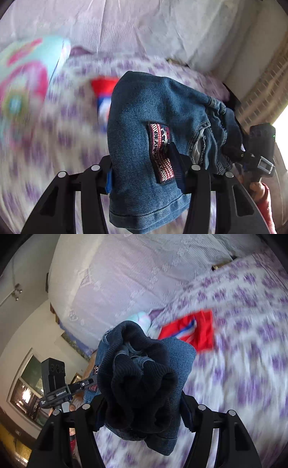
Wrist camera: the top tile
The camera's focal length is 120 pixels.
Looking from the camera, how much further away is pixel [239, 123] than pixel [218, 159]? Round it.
approximately 43 cm

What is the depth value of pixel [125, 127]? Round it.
approximately 10 cm

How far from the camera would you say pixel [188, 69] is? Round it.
approximately 58 cm

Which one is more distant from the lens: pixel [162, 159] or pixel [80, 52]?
pixel [80, 52]

